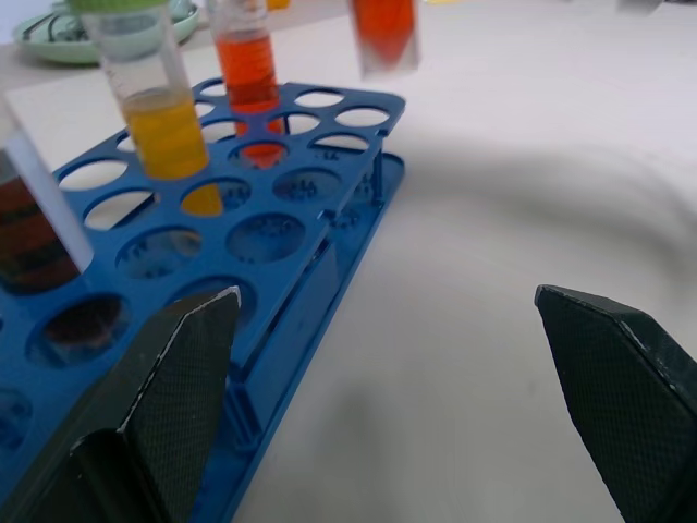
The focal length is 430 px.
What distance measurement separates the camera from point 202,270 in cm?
13.6

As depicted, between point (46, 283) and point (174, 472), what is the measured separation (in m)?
0.095

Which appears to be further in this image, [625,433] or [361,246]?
[361,246]

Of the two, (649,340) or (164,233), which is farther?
(164,233)

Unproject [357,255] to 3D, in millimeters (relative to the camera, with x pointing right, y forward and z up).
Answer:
(4, 200, 3)

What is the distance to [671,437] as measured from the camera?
0.060 meters

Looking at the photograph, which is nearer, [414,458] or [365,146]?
[414,458]

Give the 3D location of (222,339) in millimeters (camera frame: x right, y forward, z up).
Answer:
(-26, 90, -16)

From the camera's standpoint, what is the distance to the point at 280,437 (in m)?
0.142

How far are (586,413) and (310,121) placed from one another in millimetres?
226

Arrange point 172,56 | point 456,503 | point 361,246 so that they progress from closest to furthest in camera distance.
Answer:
1. point 456,503
2. point 172,56
3. point 361,246

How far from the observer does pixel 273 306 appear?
123 mm

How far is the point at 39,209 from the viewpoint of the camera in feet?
0.390

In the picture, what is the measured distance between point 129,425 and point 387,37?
176 millimetres

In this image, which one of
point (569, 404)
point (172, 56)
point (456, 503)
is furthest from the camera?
point (172, 56)

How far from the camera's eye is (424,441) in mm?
139

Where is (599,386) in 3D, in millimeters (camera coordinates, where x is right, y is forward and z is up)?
(45, 77, -22)

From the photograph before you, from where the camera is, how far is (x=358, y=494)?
0.128 metres

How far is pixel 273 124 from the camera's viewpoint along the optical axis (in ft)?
0.756

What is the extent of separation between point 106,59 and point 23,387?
0.109 meters

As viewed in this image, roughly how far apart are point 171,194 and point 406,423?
125mm

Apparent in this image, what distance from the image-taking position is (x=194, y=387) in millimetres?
73

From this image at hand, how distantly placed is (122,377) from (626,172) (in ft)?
0.906
